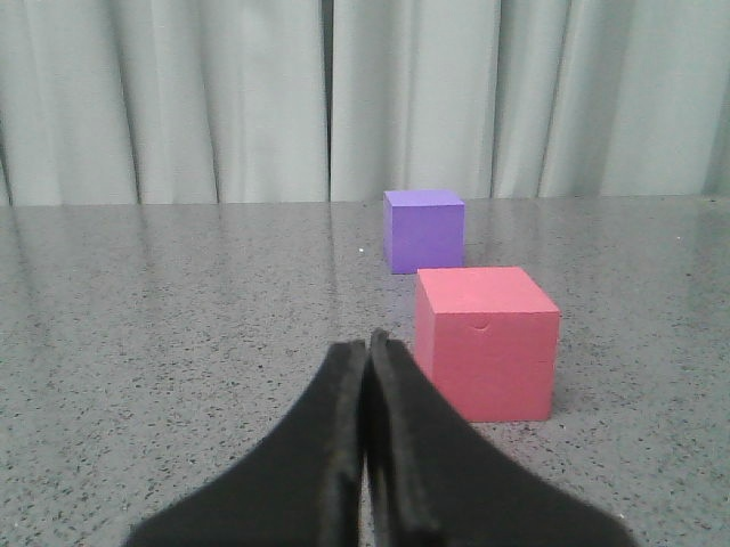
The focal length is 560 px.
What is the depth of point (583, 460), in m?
0.251
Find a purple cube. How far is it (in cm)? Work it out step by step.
Location: (424, 219)
Opposite edges: (384, 231), (463, 231)
Size in pixels = 463 - 384 = 79 px
True size ≈ 6.6 cm
Distance = focal length · true size / size in pixels = 560 · 6.6 / 79 = 46.8 cm
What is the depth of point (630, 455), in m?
0.255
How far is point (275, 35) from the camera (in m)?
0.655
